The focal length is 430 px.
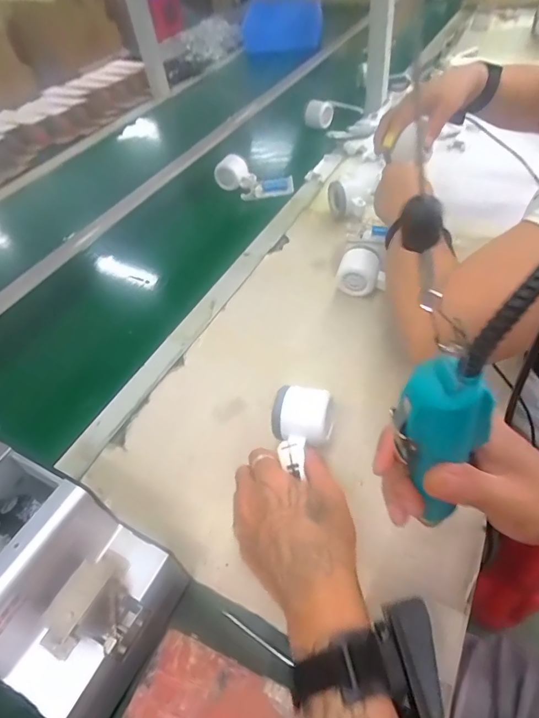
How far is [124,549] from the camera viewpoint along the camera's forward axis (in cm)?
34.8

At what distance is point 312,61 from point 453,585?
1.831 m

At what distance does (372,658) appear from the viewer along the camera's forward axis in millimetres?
262

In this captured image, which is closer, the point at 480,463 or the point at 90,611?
the point at 480,463

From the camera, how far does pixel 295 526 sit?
0.308m

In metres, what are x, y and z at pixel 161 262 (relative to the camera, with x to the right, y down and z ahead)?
(-0.394, -0.352, 1.563)

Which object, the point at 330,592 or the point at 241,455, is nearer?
the point at 330,592

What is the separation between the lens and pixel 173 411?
1.731 feet

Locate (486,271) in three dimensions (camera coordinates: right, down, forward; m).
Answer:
(0.185, -0.074, 0.366)

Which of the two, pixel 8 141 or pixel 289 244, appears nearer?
pixel 289 244

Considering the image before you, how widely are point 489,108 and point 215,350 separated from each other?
20.96 inches

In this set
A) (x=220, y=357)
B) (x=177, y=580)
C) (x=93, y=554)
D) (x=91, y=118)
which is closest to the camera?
(x=93, y=554)

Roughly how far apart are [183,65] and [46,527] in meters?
1.594

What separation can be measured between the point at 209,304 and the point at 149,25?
3.318 feet

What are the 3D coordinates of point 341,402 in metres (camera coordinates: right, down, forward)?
(0.082, 0.049, 0.488)

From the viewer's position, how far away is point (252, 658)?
1.157 ft

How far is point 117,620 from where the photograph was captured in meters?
0.316

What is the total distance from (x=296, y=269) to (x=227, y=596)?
48.1cm

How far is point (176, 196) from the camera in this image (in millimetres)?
1358

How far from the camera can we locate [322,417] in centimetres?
43.4

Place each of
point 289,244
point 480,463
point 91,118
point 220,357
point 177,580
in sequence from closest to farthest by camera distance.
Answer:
point 480,463
point 177,580
point 220,357
point 289,244
point 91,118

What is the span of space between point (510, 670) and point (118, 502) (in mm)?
464

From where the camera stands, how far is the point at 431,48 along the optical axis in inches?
51.75
